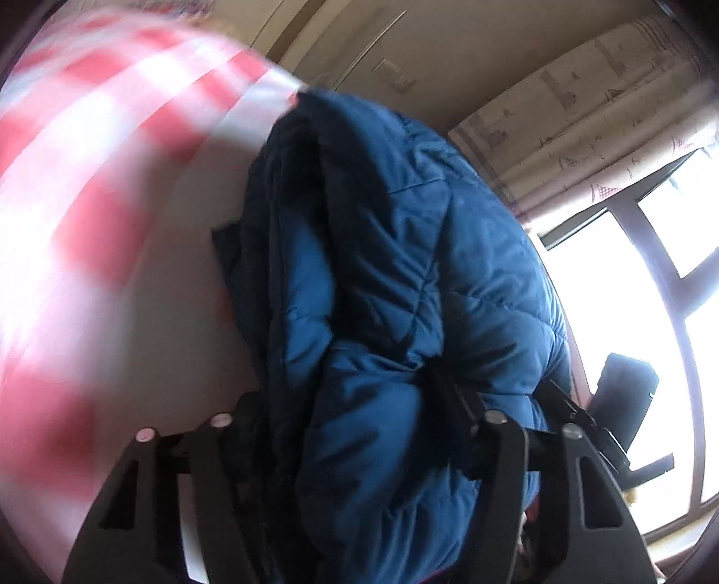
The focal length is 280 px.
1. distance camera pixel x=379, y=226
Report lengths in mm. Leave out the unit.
113
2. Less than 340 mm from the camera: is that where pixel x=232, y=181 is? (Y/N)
Y
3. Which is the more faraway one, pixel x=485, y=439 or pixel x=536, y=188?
pixel x=536, y=188
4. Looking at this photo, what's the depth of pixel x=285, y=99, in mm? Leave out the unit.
319
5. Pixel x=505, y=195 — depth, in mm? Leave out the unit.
780
